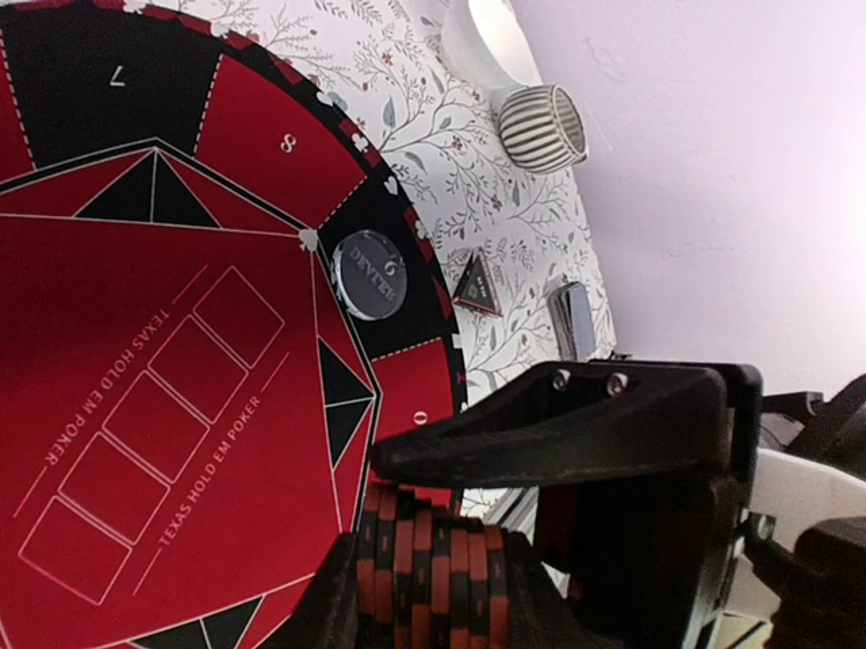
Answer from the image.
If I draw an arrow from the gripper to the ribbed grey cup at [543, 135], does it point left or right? right
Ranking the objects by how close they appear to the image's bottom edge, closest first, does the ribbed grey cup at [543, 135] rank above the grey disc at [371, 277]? no
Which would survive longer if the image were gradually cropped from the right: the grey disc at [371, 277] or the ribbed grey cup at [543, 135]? the grey disc
